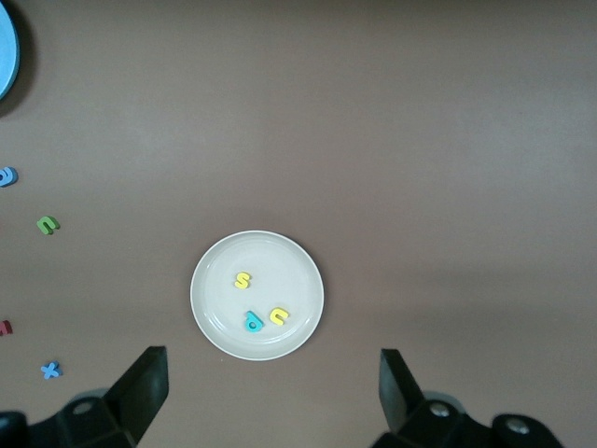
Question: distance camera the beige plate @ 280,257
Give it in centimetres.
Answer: Around 54.2 centimetres

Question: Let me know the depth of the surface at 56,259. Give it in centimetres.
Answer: Around 56.2 centimetres

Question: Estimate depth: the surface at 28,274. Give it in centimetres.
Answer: Around 56.6 centimetres

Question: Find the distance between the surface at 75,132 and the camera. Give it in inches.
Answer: Around 21.2 inches

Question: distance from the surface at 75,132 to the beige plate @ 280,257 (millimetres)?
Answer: Around 362 millimetres

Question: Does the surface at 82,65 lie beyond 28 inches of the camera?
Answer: No

